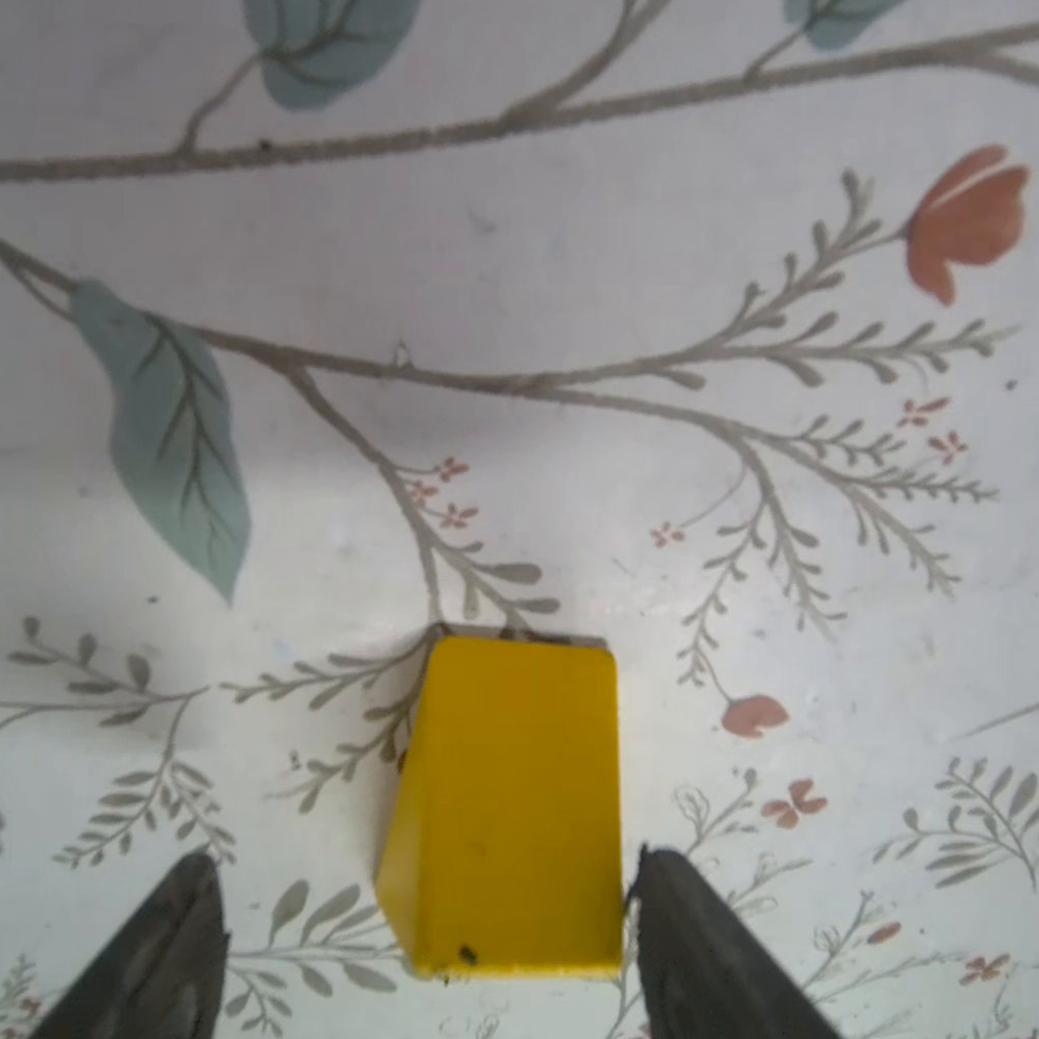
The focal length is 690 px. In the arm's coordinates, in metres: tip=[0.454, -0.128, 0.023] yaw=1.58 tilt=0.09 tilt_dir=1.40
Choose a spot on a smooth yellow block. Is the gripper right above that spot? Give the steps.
Smooth yellow block: at (500, 862)
Spot straight below the gripper: (431, 899)
Offset right in the image: about 0.009 m
Offset up in the image: about 0.007 m
Image right, in the arm's axes = (cos(yaw), sin(yaw)) = (cos(1.58), sin(1.58)) = (-0.009, 1.000)
Image up, in the arm's axes = (-sin(yaw), cos(yaw)) = (-1.000, -0.009)
Move = offset right * image right + offset up * image up = 0.009 * (-0.009, 1.000) + 0.007 * (-1.000, -0.009) = (-0.007, 0.009) m
New position = tip + move = (0.454, -0.128) + (-0.007, 0.009) = (0.447, -0.119) m
Length of the move = sqrt((-0.007)^2 + 0.009^2) = 0.011 m
Lined up (within 0.02 m)? 0.011 < 0.02, so yes
